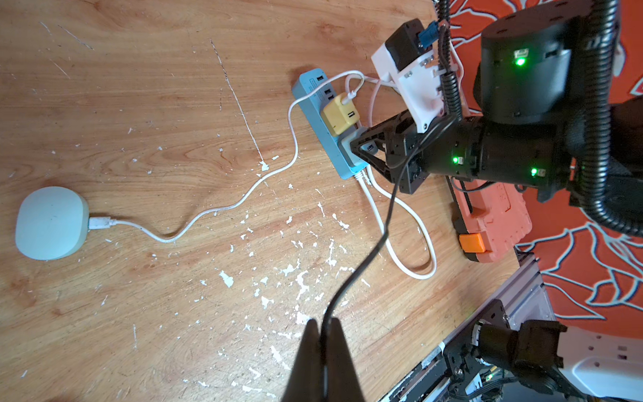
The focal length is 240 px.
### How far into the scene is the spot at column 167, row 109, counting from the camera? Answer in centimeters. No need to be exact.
29 centimeters.

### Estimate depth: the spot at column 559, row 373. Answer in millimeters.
351 millimeters.

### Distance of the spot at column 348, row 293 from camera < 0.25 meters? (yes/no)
No.

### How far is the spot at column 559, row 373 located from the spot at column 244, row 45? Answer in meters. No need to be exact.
0.63 meters.

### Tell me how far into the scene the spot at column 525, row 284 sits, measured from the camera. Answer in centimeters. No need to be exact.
60 centimeters.

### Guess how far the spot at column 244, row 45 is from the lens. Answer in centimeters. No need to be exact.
35 centimeters.

